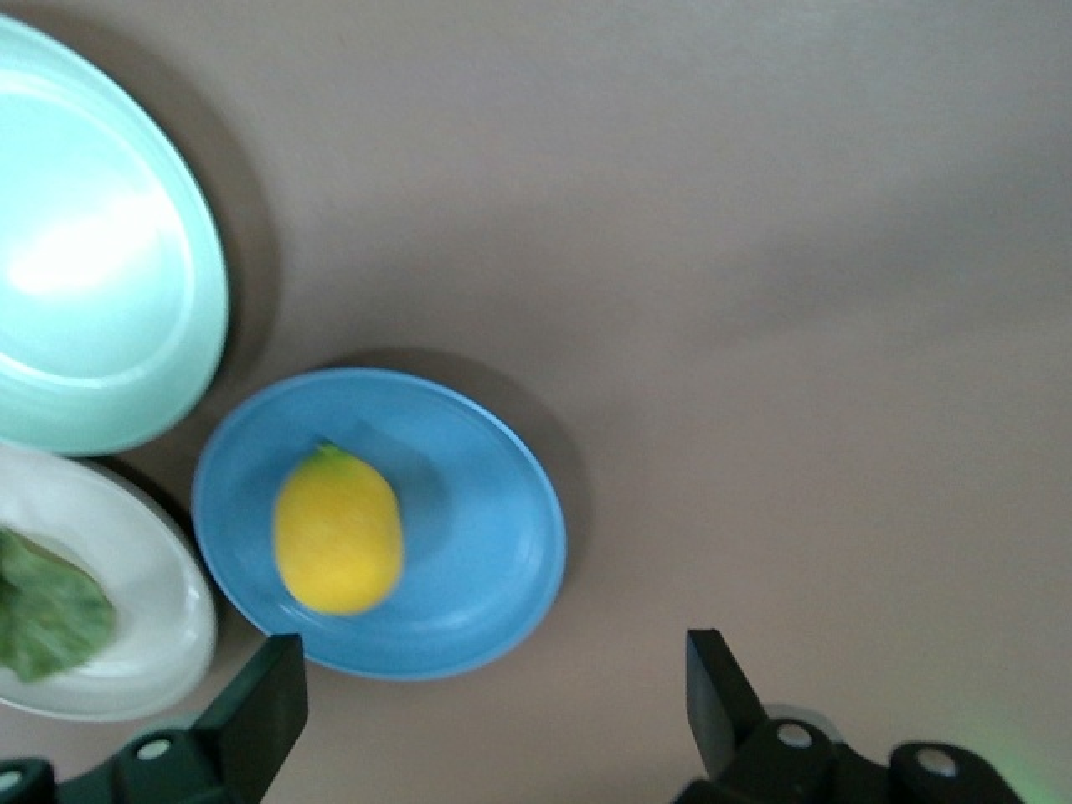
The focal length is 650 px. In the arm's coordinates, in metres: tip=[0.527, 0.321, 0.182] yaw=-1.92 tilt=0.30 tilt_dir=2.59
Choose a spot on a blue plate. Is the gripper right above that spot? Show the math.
Blue plate: at (481, 515)
Spot straight below the gripper: (537, 380)
Offset right in the image ≈ -0.029 m
Offset up in the image ≈ -0.075 m
Image right, in the arm's axes = (cos(yaw), sin(yaw)) = (cos(-1.92), sin(-1.92)) = (-0.342, -0.940)
Image up, in the arm's axes = (-sin(yaw), cos(yaw)) = (0.940, -0.342)
Move = offset right * image right + offset up * image up = -0.029 * (-0.342, -0.940) + (-0.075) * (0.940, -0.342) = (-0.061, 0.053) m
Goal = tip + move = (0.527, 0.321) + (-0.061, 0.053) = (0.466, 0.374) m
Distance to move = sqrt((-0.061)^2 + 0.053^2) = 0.081 m
Lined up (within 0.02 m)? 0.081 >= 0.02, so no
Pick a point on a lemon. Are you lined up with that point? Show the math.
Lemon: at (337, 528)
Spot straight below the gripper: (537, 380)
Offset right in the image ≈ -0.090 m
Offset up in the image ≈ -0.052 m
Image right, in the arm's axes = (cos(yaw), sin(yaw)) = (cos(-1.92), sin(-1.92)) = (-0.342, -0.940)
Image up, in the arm's axes = (-sin(yaw), cos(yaw)) = (0.940, -0.342)
Move = offset right * image right + offset up * image up = -0.090 * (-0.342, -0.940) + (-0.052) * (0.940, -0.342) = (-0.018, 0.102) m
Goal = tip + move = (0.527, 0.321) + (-0.018, 0.102) = (0.509, 0.423) m
Distance to move = sqrt((-0.018)^2 + 0.102^2) = 0.104 m
Lined up (within 0.02 m)? 0.104 >= 0.02, so no
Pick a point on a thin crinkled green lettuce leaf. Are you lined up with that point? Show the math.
Thin crinkled green lettuce leaf: at (57, 615)
Spot straight below the gripper: (537, 380)
Offset right in the image ≈ -0.292 m
Offset up in the image ≈ -0.152 m
Image right, in the arm's axes = (cos(yaw), sin(yaw)) = (cos(-1.92), sin(-1.92)) = (-0.342, -0.940)
Image up, in the arm's axes = (-sin(yaw), cos(yaw)) = (0.940, -0.342)
Move = offset right * image right + offset up * image up = -0.292 * (-0.342, -0.940) + (-0.152) * (0.940, -0.342) = (-0.043, 0.326) m
Goal = tip + move = (0.527, 0.321) + (-0.043, 0.326) = (0.484, 0.647) m
Distance to move = sqrt((-0.043)^2 + 0.326^2) = 0.329 m
Lined up (within 0.02 m)? 0.329 >= 0.02, so no
